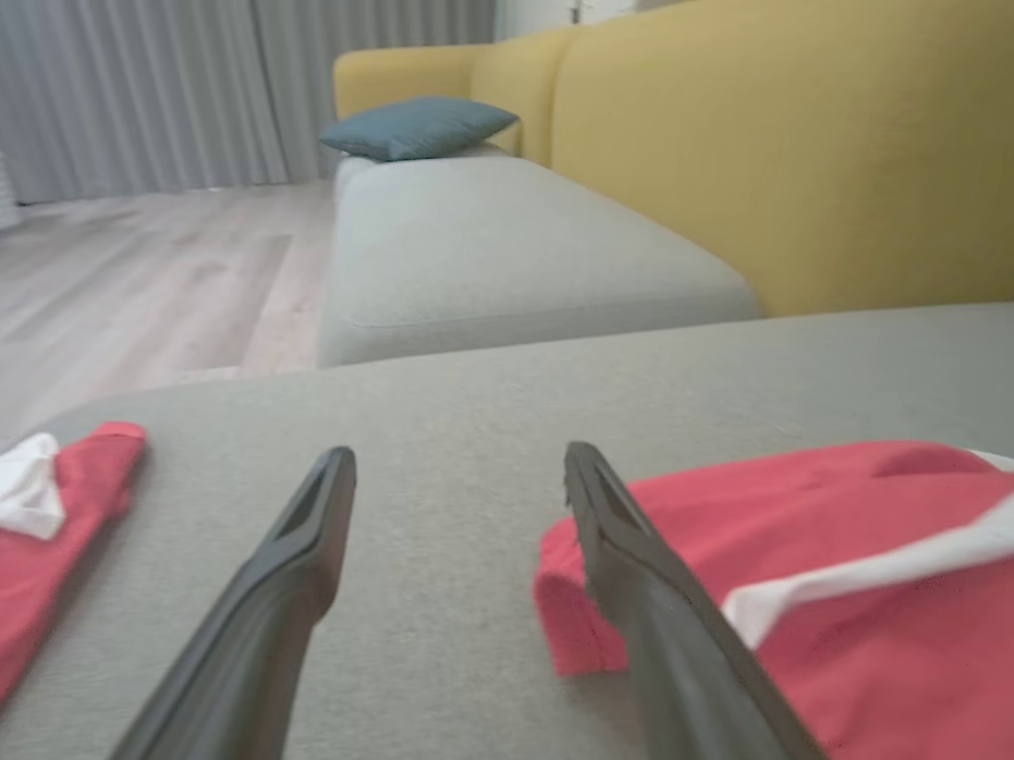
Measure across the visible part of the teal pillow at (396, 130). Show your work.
Real size: about 64.0 cm
Opposite edges: (321, 137), (517, 119)
Size in pixels = sqrt((517 - 321)^2 + (137 - 119)^2) = 197 px
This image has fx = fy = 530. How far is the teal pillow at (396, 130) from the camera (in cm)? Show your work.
Distance = focal length * real size / size in pixels = 530 * 64.0 / 197 = 172.2 cm
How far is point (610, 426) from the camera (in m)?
0.333
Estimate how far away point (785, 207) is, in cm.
66.2
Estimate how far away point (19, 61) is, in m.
2.905
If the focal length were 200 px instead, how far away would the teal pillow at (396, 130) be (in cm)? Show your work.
Distance = focal length * real size / size in pixels = 200 * 64.0 / 197 = 65.0 cm
